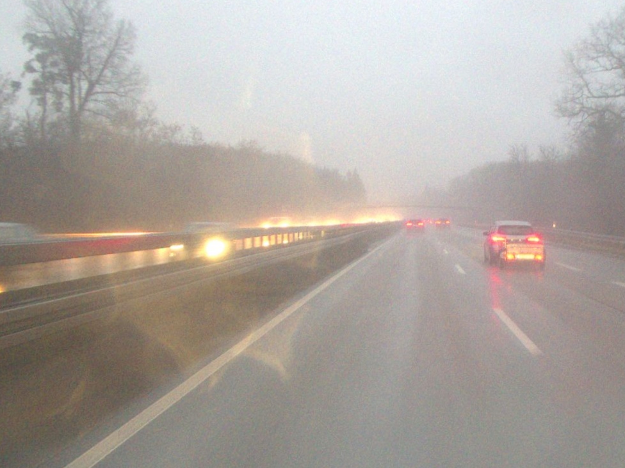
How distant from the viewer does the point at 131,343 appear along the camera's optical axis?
1159 centimetres

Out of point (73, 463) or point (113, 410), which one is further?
point (113, 410)

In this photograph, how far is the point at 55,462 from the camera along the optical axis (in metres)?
6.65

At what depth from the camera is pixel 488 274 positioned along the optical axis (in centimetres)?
3164

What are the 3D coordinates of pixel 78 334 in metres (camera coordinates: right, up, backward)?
(-2.84, -1.18, -13.15)

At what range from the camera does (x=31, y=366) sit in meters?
9.50

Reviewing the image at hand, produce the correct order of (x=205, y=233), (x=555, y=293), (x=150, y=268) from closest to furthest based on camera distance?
(x=150, y=268)
(x=555, y=293)
(x=205, y=233)

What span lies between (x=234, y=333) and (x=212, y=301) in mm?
3751

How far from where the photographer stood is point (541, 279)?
31305mm

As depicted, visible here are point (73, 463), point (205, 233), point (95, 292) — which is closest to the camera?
point (73, 463)

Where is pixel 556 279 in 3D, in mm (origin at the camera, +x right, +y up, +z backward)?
(7461, -1319, -31056)

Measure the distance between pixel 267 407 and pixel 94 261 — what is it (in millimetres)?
4736

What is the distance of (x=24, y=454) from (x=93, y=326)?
5652 millimetres

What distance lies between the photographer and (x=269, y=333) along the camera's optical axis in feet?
46.3

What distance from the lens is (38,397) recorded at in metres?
7.16

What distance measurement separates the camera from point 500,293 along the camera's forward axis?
103 feet

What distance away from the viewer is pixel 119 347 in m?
11.3

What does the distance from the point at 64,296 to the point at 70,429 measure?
3.80 meters

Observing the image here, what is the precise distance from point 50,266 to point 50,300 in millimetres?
355

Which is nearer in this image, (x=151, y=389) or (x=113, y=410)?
(x=113, y=410)

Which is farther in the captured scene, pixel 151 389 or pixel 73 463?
pixel 151 389

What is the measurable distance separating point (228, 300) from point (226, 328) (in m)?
3.25

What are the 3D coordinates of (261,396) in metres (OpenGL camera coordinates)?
(-0.43, -1.35, -9.17)
